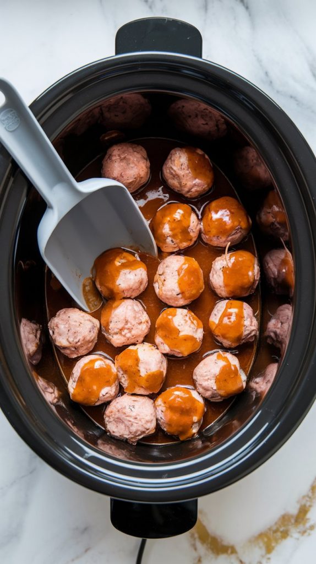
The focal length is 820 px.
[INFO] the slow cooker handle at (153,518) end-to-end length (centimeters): 7
